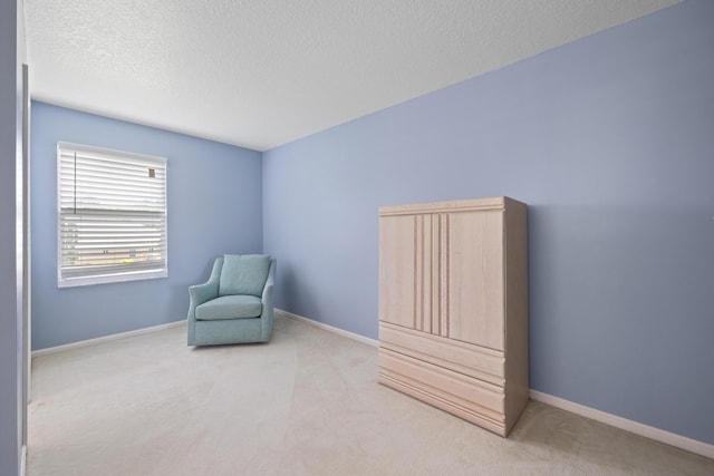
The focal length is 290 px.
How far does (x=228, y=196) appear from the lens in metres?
4.29

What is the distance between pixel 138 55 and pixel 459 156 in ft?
8.51

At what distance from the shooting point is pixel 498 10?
1741mm

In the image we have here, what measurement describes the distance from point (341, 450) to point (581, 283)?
1.87 meters

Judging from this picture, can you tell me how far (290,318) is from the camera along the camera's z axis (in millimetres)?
4211

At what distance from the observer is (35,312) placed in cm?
288

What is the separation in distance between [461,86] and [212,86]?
2194 mm

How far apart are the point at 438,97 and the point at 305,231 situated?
2.31 metres

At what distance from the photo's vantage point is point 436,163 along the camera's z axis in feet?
8.93

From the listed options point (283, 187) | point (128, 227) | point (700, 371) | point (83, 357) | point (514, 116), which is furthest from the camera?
point (283, 187)

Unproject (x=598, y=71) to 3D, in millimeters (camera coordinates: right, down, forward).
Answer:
(1593, -1097, 1938)

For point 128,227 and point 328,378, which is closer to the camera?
point 328,378

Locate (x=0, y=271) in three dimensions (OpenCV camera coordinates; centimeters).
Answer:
(-120, 11, 99)

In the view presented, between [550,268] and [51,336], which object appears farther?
[51,336]

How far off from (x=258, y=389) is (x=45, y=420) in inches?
51.1

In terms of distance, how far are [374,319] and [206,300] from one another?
1.95m

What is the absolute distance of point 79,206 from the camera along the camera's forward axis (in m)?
3.14

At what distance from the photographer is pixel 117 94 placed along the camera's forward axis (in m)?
2.73

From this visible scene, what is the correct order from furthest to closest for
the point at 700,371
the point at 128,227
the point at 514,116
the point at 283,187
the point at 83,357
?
1. the point at 283,187
2. the point at 128,227
3. the point at 83,357
4. the point at 514,116
5. the point at 700,371

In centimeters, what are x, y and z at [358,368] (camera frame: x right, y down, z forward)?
(2, 118, 266)

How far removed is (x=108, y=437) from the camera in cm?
175

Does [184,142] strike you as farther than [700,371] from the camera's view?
Yes

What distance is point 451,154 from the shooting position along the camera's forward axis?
263 centimetres
